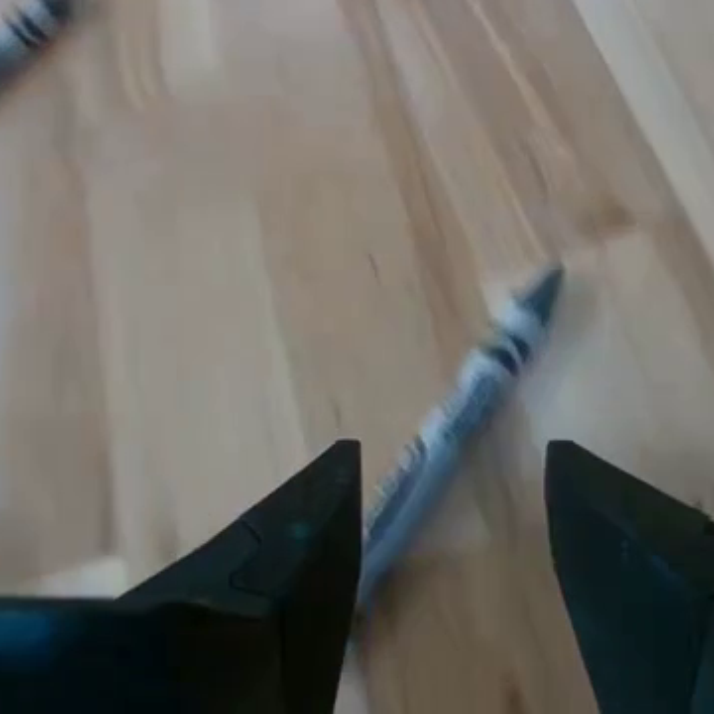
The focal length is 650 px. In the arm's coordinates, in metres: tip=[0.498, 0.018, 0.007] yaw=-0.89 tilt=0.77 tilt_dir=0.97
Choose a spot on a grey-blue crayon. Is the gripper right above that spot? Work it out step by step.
Grey-blue crayon: at (413, 486)
Going straight down, the gripper lands at: (474, 487)
Error right in the picture ≈ -0.011 m
Error up in the picture ≈ 0.000 m
Picture right, in the arm's axes = (cos(yaw), sin(yaw)) = (cos(-0.89), sin(-0.89)) = (0.629, -0.777)
Picture up, in the arm's axes = (-sin(yaw), cos(yaw)) = (0.777, 0.629)
Move = error right · picture right + error up · picture up = -0.011 · (0.629, -0.777) + 0.000 · (0.777, 0.629) = (-0.007, 0.009) m
Goal = tip + move = (0.498, 0.018) + (-0.007, 0.009) = (0.491, 0.027) m
Distance to move = √((-0.007)² + 0.009²) = 0.011 m
Lined up (within 0.02 m)? 0.011 < 0.02, so yes
